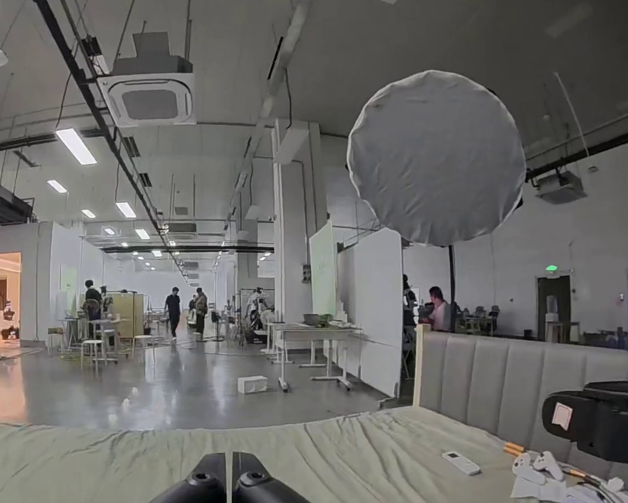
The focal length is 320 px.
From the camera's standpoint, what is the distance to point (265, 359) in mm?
5624

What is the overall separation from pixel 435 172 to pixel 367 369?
2784 millimetres

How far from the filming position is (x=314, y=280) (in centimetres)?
512.1

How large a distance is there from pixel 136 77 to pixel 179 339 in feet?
19.463

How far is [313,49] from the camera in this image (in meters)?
5.032

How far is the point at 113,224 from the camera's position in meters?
7.294

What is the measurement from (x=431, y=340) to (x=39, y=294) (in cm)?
746.6

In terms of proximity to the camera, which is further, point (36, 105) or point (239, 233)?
point (239, 233)

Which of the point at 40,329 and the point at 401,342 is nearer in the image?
the point at 401,342

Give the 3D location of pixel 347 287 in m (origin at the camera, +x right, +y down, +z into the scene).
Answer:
(0.474, 0.485, 4.500)

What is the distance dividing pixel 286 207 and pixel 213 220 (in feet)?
8.941

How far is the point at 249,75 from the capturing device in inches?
217.79

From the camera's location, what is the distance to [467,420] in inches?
43.00

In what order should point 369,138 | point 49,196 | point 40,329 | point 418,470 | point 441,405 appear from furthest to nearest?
point 49,196
point 40,329
point 369,138
point 441,405
point 418,470

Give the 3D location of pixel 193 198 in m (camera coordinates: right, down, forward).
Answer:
(-3.247, -1.575, 8.512)

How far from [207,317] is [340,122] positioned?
5.698 m

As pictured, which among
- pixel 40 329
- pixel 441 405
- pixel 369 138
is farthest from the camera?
pixel 40 329

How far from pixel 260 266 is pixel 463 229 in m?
7.077

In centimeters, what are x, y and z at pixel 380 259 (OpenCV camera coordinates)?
(74.1, 7.4, 359.1)

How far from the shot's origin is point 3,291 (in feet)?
16.023

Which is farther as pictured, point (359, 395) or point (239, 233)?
point (239, 233)

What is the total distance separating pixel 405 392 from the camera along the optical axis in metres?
3.229

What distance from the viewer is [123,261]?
7.060 metres
